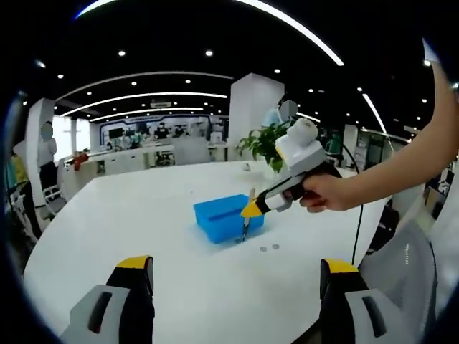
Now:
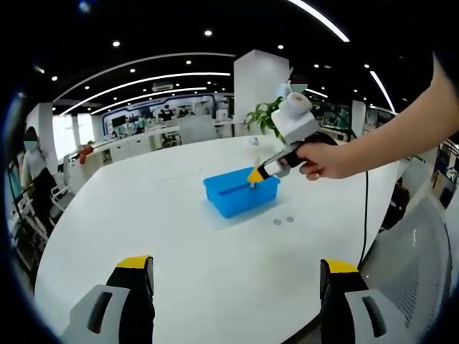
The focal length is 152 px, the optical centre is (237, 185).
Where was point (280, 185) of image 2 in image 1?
[267, 213]
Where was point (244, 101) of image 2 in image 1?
[238, 125]
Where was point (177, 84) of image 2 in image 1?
[175, 103]
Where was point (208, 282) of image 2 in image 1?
[195, 303]
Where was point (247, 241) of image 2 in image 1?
[234, 267]
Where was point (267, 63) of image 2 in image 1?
[263, 87]
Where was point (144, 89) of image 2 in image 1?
[143, 104]
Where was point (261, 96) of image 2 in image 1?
[255, 121]
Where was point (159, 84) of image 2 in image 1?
[158, 100]
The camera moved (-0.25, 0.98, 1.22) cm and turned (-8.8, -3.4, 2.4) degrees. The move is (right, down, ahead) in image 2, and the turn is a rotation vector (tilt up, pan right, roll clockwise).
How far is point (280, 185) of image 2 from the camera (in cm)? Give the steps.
Match in image 1: (267, 213)
Lens distortion: small
Corrected for the turn = (267, 213) rotated by (8.8, 3.4, -2.4) degrees = (277, 188)
Disparity in x = 277 − 280 = -3 px, too small to triangulate
Depth ≈ 45.8 cm
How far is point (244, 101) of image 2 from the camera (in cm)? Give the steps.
Match in image 1: (238, 125)
Lens distortion: too large to triangulate
Depth ≈ 296.8 cm
